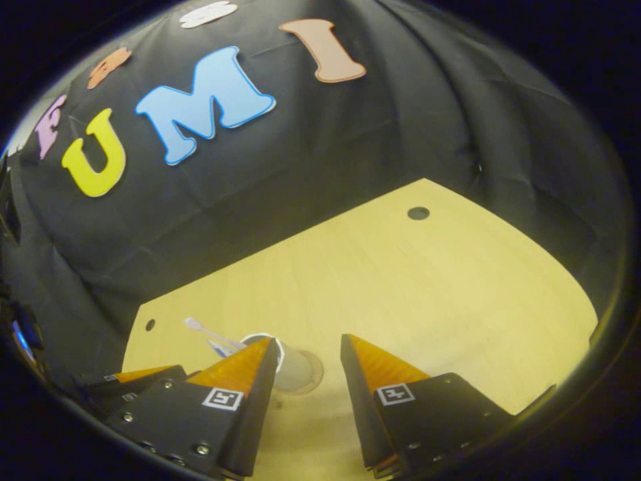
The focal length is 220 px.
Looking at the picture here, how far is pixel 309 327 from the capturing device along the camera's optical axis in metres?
0.344

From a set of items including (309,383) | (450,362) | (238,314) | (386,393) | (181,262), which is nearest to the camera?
(386,393)

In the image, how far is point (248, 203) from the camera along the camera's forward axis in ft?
1.941

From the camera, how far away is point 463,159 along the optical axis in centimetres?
61.1

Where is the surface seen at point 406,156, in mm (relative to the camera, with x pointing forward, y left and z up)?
(599, -278, 301)

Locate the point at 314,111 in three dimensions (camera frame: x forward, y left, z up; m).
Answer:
(0.482, 0.008, 0.394)

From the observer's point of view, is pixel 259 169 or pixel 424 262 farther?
pixel 259 169

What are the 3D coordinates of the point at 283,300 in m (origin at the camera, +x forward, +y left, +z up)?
(0.417, 0.074, -0.140)

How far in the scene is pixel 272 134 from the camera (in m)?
0.498

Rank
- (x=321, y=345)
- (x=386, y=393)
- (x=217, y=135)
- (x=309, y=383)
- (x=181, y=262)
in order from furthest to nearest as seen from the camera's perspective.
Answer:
(x=181, y=262) > (x=217, y=135) > (x=321, y=345) > (x=309, y=383) > (x=386, y=393)

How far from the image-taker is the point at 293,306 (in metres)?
0.396

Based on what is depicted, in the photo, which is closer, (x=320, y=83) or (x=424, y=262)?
(x=424, y=262)

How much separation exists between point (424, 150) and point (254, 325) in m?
0.736

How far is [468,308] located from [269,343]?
11.69 inches

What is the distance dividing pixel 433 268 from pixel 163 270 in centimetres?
84.4

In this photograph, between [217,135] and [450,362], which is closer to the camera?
[450,362]

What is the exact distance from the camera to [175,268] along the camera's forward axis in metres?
0.650

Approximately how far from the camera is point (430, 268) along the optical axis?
0.351 metres

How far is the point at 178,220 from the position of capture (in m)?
0.572

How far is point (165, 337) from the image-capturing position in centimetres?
42.3

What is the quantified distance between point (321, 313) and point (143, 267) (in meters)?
0.716

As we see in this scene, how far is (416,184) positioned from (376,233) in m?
0.278

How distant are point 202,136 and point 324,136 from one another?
13.33 inches
